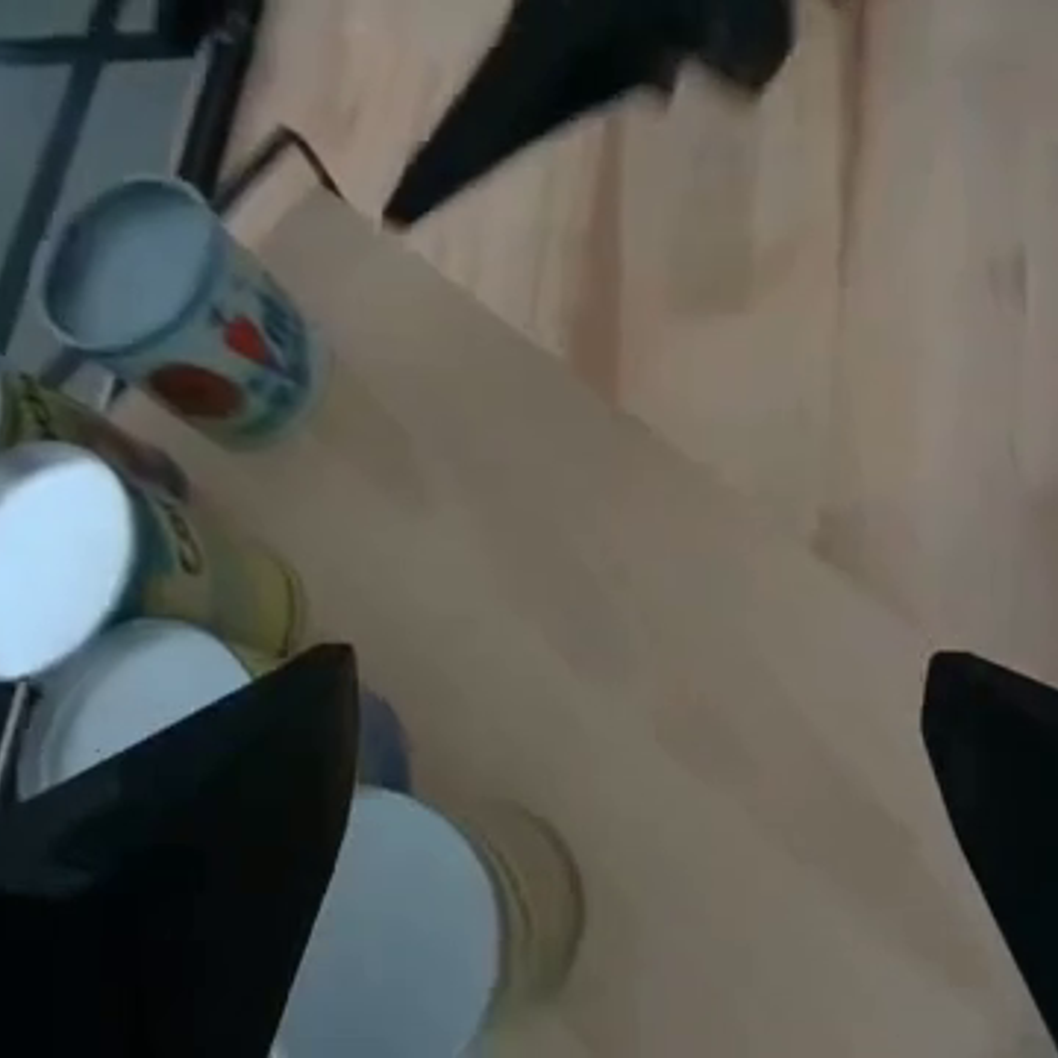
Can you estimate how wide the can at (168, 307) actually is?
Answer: 0.056 m
